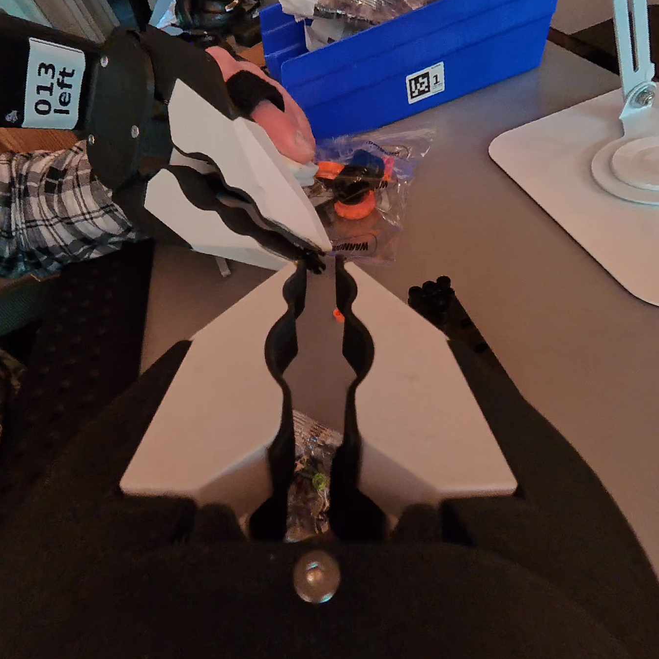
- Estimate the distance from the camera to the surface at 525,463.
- approx. 2.8 inches
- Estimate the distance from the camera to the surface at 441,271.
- approx. 11.8 inches
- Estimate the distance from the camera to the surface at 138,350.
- approx. 13.1 inches
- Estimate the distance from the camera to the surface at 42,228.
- approx. 14.3 inches
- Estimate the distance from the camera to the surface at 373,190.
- approx. 13.4 inches
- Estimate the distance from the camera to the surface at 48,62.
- approx. 6.6 inches
